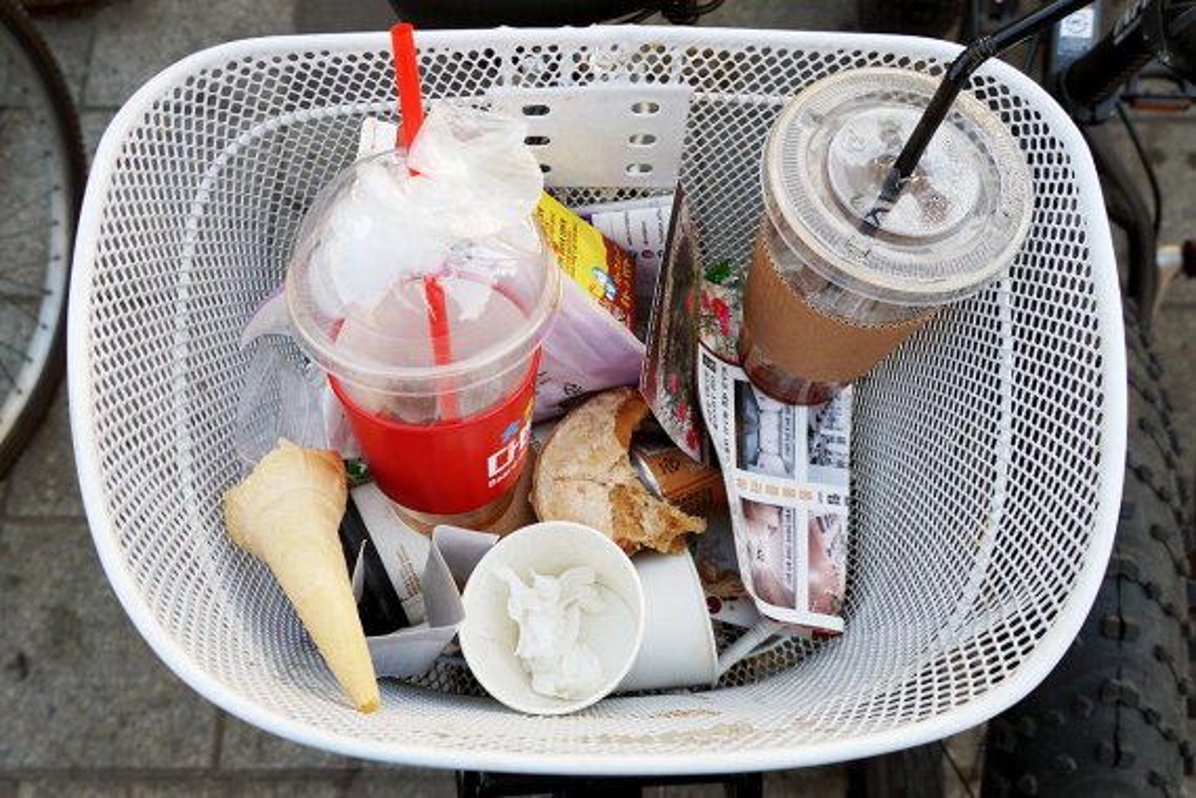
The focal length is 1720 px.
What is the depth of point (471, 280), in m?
0.593
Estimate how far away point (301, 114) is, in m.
0.666
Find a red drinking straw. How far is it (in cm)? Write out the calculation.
Location: (408, 137)
Endpoints: (399, 24), (450, 418)
Size in the image = √((450 - 399)² + (418 - 24)²) = 397 px
Physical size ≈ 12.8 cm
Distance from the camera = focal length · physical size / size in the image = 1720 · 12.8 / 397 = 55.5 cm
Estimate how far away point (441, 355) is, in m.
0.593
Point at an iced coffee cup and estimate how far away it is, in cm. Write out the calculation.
Location: (429, 326)
Endpoints: (395, 154), (462, 523)
Size in the image = √((462 - 395)² + (523 - 154)²) = 375 px
Physical size ≈ 13.0 cm
Distance from the camera = focal length · physical size / size in the image = 1720 · 13.0 / 375 = 59.6 cm
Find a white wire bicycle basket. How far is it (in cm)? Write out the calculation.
Location: (599, 129)
Endpoints: (78, 297), (1119, 481)
Size in the image = √((1119 - 78)² + (481 - 297)²) = 1057 px
Physical size ≈ 39.4 cm
Distance from the camera = focal length · physical size / size in the image = 1720 · 39.4 / 1057 = 64.1 cm
